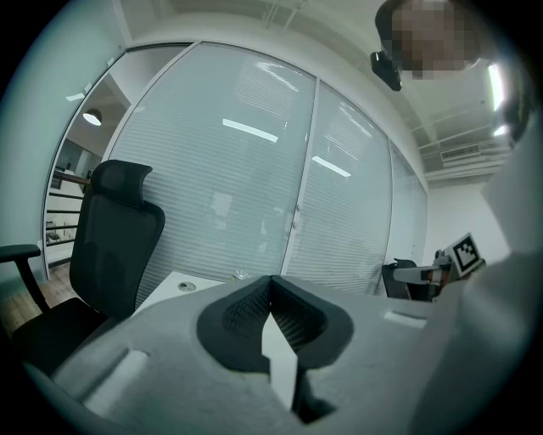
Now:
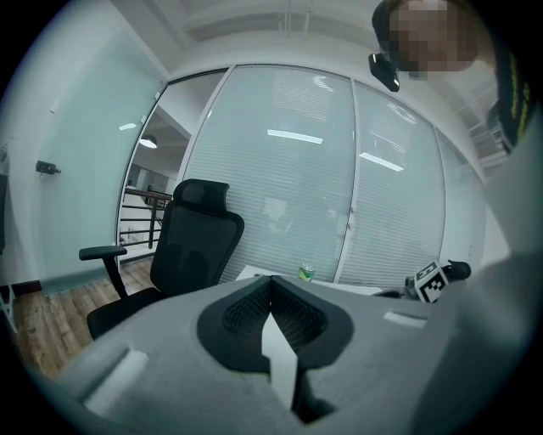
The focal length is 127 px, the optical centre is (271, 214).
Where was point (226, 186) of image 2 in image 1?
[148, 169]
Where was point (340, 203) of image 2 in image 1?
[287, 201]
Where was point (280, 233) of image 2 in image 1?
[214, 231]
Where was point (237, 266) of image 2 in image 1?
[161, 271]
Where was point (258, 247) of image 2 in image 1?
[187, 249]
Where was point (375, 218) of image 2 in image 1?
[322, 217]
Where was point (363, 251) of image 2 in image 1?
[309, 251]
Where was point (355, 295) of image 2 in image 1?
on the gripper
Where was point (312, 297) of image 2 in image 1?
on the gripper
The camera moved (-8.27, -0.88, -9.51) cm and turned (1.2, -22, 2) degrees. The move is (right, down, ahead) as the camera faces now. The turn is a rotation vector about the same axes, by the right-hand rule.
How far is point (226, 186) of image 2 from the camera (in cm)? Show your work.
Match in image 1: (148, 169)
Lens distortion: too large to triangulate
Estimated depth ≈ 61.0 cm
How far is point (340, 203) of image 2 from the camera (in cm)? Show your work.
Match in image 1: (287, 201)
Lens distortion: small
Corrected for the turn = (287, 201) rotated by (-1.2, 22, -2) degrees = (341, 201)
Parallax in y = 201 − 203 = -2 px, too small to triangulate
Estimated depth ≈ 67.9 cm
